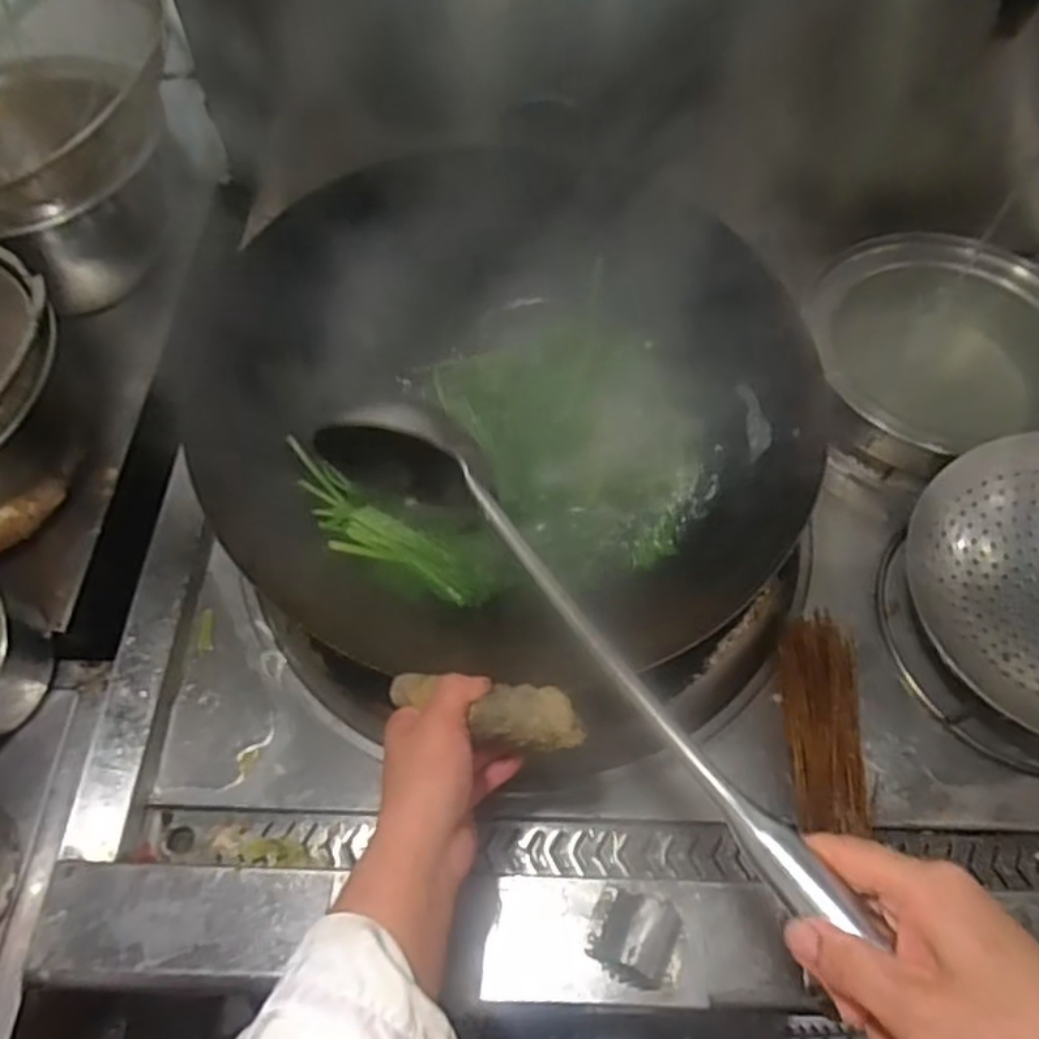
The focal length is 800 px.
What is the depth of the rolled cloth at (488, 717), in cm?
48.6
